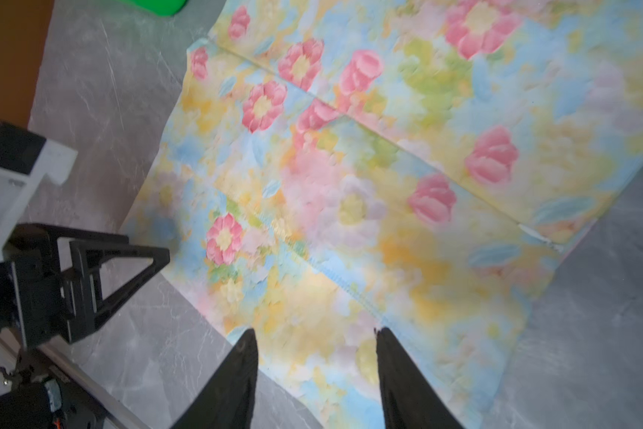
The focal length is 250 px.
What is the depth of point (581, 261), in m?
0.150
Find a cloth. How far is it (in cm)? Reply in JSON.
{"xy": [408, 134], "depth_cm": 18.4}
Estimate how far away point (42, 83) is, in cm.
43.4
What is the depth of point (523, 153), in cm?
16.4
